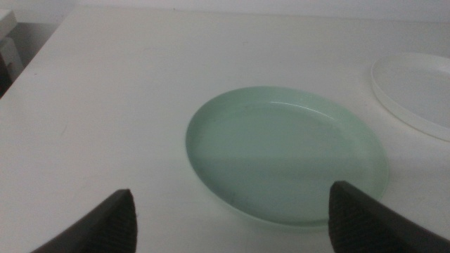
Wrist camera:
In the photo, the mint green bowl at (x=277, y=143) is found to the right of the gripper.
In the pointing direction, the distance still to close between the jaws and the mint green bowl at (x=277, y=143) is 0.187 m.
